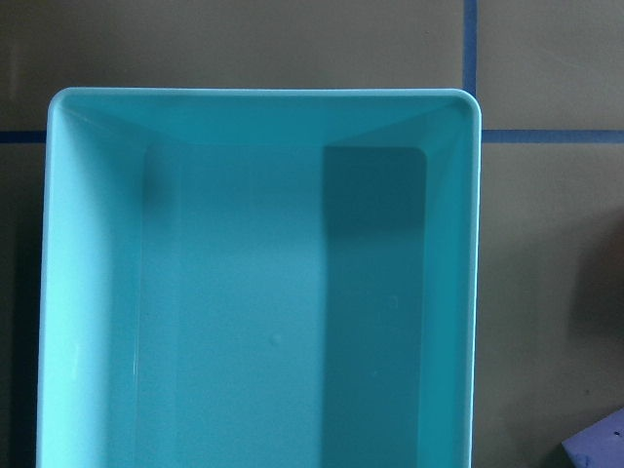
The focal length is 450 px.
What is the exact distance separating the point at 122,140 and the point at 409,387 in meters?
0.280

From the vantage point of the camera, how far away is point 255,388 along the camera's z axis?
1.150 ft

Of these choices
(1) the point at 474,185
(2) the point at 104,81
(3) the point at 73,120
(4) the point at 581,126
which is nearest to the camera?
(1) the point at 474,185

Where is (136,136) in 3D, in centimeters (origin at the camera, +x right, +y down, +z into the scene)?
(-13.0, -7.4, 33.5)

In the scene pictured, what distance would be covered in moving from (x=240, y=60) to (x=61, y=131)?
0.145 m

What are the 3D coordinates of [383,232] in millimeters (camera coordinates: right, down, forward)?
(54, -3, 344)

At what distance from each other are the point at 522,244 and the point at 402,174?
103mm

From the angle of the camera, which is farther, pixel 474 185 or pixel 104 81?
pixel 104 81

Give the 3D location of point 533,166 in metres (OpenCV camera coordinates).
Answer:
(0.165, -0.053, 0.338)

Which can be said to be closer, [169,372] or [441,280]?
[441,280]

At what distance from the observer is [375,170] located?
0.345 m

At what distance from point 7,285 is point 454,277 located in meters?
0.344

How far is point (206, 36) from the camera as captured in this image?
1.170 ft

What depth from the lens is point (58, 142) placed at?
0.271 m

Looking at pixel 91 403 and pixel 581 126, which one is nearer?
pixel 91 403

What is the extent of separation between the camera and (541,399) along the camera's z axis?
0.337 metres

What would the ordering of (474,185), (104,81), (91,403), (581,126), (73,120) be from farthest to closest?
(104,81) → (581,126) → (91,403) → (73,120) → (474,185)

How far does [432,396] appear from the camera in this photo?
0.314 m

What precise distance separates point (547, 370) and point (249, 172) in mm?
270

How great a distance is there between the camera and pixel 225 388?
352 mm

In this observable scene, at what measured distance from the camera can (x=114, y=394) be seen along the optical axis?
1.116 ft

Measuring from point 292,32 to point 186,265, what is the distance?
19.9 centimetres

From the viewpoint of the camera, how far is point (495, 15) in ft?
1.118
